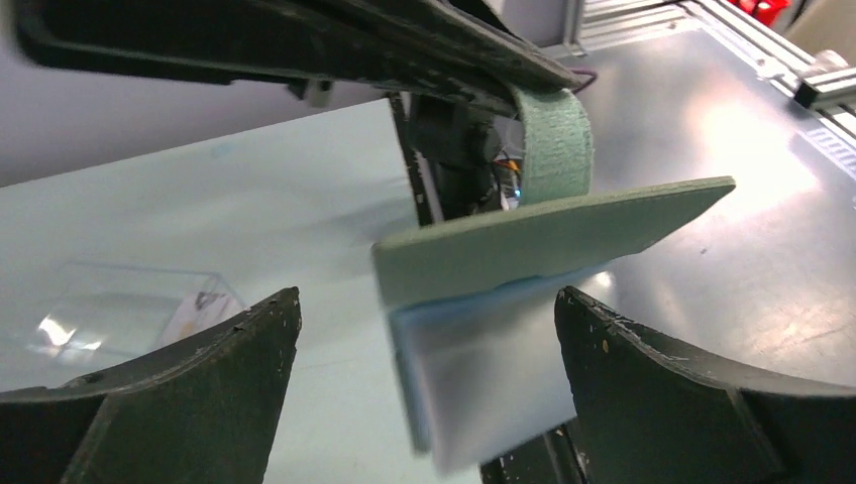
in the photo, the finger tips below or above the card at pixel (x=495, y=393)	above
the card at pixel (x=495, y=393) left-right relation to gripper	right
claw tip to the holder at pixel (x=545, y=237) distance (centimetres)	4.5
